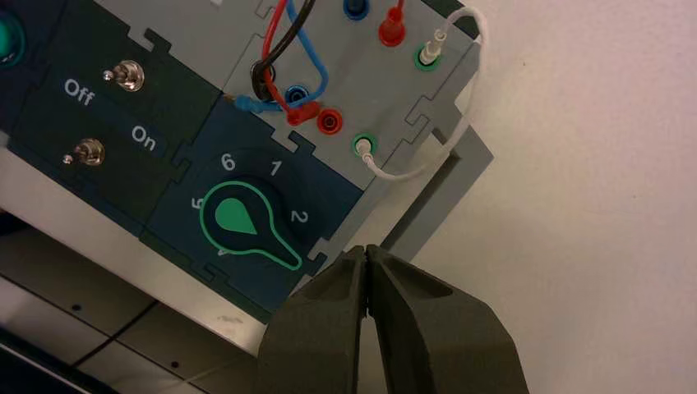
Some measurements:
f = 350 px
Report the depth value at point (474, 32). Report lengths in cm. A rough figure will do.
around 18 cm
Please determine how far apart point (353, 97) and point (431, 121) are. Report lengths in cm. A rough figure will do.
around 4 cm
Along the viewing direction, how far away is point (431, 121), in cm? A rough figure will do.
around 19 cm
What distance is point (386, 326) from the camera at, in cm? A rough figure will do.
around 11 cm
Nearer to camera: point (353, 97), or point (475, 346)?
point (475, 346)
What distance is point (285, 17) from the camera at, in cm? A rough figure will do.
around 19 cm
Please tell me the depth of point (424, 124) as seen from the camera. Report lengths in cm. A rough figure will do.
around 19 cm
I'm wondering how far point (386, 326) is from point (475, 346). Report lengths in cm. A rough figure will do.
around 4 cm
